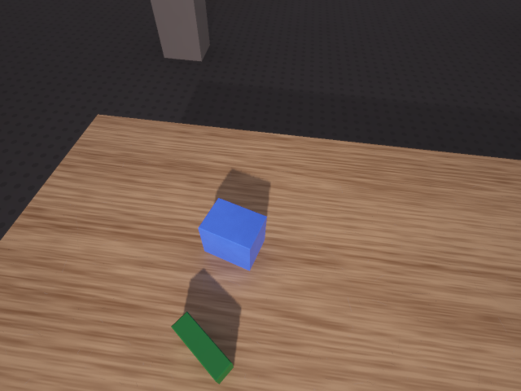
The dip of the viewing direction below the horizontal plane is 53°.
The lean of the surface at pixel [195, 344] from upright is 90°.
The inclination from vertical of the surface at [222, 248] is 0°.
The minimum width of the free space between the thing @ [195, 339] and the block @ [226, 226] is 0.069 m.
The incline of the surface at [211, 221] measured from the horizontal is 0°.
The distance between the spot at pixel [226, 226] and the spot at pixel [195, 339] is 0.104 m.
